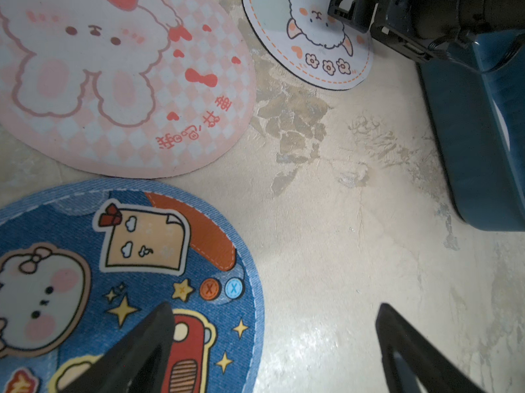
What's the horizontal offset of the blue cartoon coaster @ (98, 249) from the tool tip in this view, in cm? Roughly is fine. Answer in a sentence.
Measured left/right from the fingertips, the blue cartoon coaster @ (98, 249) sits 11 cm to the left.
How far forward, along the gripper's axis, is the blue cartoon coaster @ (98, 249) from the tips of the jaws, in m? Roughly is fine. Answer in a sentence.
The fingertips would draw level with the blue cartoon coaster @ (98, 249) after a forward move of 0.04 m.
